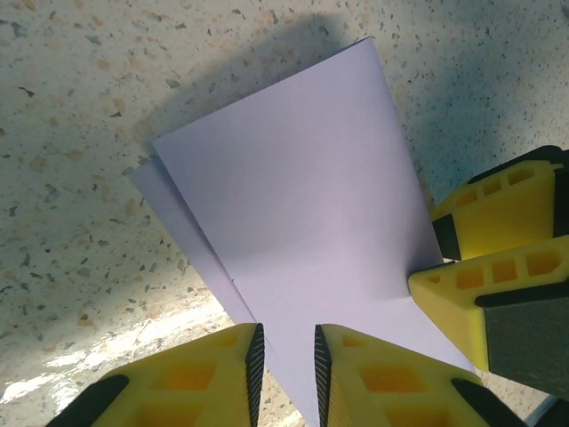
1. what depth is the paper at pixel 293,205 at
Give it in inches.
roughly 4.9in
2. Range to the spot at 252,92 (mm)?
roughly 123mm
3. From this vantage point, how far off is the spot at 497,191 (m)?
roughly 0.151m
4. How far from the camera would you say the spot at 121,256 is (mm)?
roughly 109mm
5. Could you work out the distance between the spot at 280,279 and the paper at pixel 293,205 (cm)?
roughly 2.9cm
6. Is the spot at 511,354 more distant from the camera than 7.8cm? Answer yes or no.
yes
